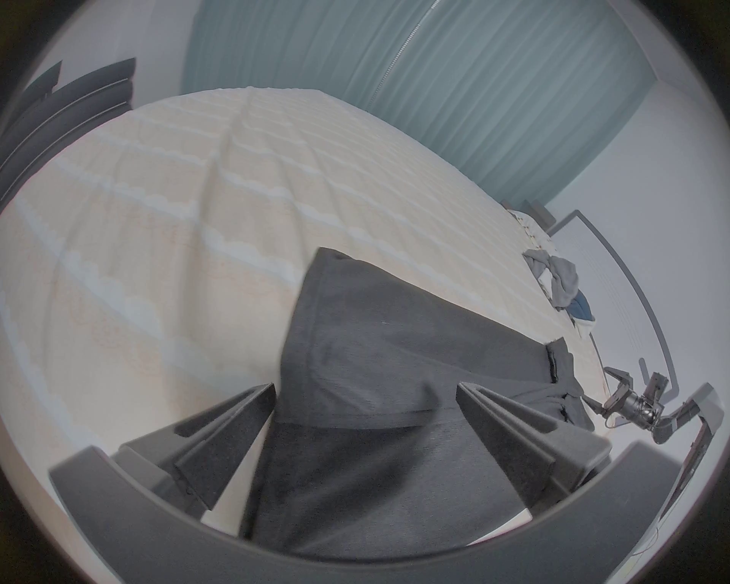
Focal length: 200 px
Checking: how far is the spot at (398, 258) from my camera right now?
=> About 7.8 inches.
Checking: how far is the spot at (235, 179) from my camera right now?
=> About 5.9 inches.
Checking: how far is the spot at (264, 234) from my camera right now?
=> About 5.3 inches.
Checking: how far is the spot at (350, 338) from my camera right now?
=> About 4.4 inches.
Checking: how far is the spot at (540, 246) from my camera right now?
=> About 36.5 inches.
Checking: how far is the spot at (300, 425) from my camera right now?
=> About 3.2 inches.
